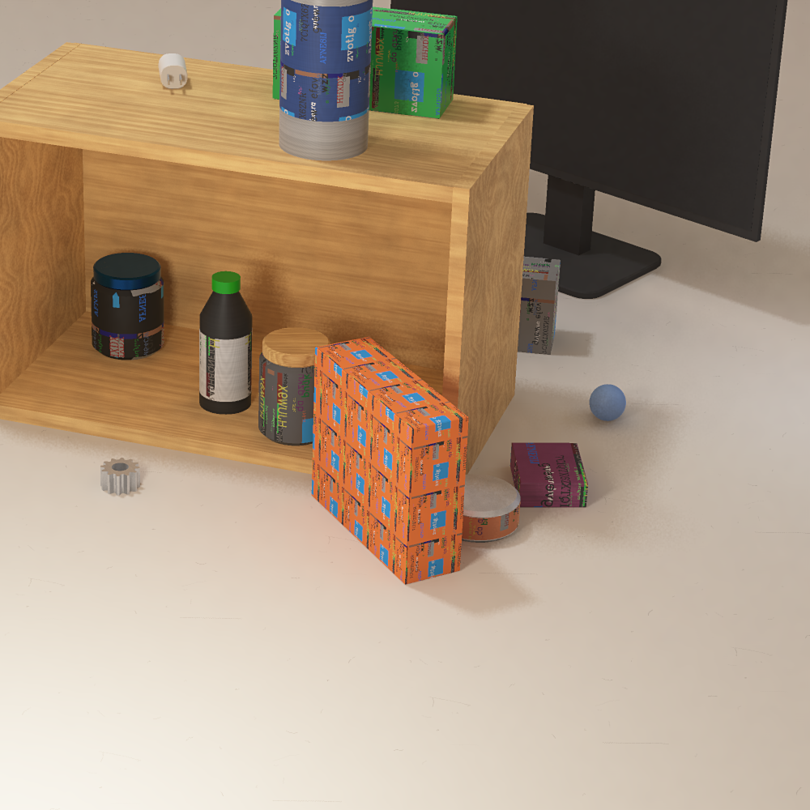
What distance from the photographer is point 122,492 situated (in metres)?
2.430

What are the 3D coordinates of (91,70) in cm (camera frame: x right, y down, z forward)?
(-33.2, -35.4, 256.1)

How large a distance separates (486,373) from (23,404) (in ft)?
1.618

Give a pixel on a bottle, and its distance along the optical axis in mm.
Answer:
[225,347], 2525 mm

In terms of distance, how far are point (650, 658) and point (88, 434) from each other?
2.247ft

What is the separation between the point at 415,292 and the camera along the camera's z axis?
2.647m

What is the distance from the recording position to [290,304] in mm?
2699

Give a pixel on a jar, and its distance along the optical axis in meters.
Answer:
(127, 306), 2.633 meters

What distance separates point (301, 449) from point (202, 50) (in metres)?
1.343

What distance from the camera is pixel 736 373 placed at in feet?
8.979

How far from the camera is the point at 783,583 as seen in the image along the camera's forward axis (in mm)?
2322

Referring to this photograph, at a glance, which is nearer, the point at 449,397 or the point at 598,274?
the point at 449,397

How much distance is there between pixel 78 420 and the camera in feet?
8.325

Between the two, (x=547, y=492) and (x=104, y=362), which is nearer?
(x=547, y=492)

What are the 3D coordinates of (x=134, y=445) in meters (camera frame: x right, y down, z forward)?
(-0.283, 0.042, 2.525)

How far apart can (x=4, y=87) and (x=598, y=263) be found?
826 millimetres

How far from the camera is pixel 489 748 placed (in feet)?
6.746

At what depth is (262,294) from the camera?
2.704m

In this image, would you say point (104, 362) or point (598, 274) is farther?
point (598, 274)
